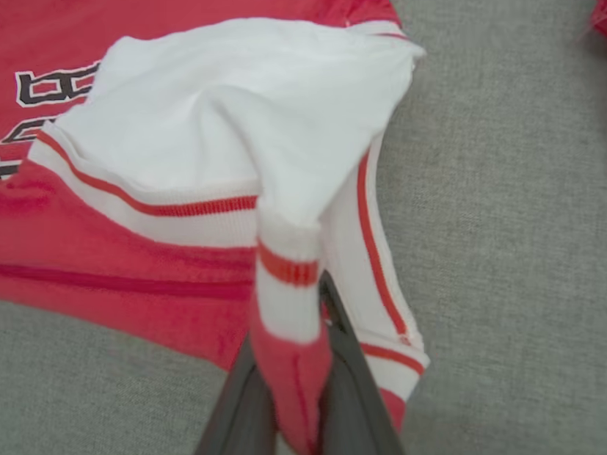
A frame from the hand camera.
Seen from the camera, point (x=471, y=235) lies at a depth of 6 inches.
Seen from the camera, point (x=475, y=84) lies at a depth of 7 inches.
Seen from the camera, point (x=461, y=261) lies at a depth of 6 inches.
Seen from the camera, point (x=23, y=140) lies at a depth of 7 inches.
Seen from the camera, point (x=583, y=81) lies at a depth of 6 inches.
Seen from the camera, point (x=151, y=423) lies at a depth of 6 inches.
